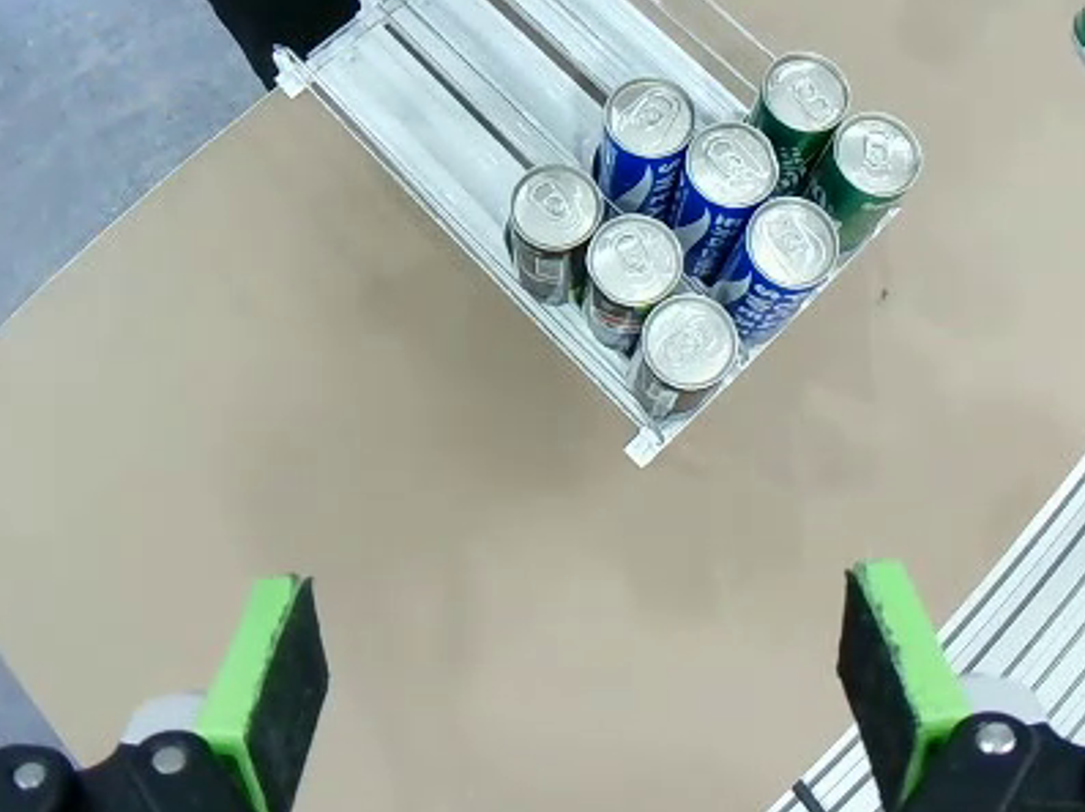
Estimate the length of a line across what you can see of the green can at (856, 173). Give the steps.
Real span ≈ 4.8 cm
Opposite edges: (828, 151), (894, 203)
Span in pixels = √((894 − 828)² + (203 − 151)²) = 84 px
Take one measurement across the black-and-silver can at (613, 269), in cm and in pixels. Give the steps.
Real span ≈ 4.7 cm
Opposite edges: (589, 251), (660, 303)
Span in pixels = √((660 − 589)² + (303 − 251)²) = 88 px
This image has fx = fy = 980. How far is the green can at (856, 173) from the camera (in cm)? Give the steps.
Depth = focal length × real span ÷ span in pixels = 980 × 4.8 ÷ 84 = 56.0 cm
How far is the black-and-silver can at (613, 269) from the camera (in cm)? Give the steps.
Depth = focal length × real span ÷ span in pixels = 980 × 4.7 ÷ 88 = 52.3 cm
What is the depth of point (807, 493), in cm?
62.0
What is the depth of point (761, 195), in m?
0.525
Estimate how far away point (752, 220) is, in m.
0.517
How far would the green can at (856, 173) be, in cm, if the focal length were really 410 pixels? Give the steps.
Depth = focal length × real span ÷ span in pixels = 410 × 4.8 ÷ 84 = 23.4 cm
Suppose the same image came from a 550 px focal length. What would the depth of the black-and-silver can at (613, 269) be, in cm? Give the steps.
Depth = focal length × real span ÷ span in pixels = 550 × 4.7 ÷ 88 = 29.4 cm
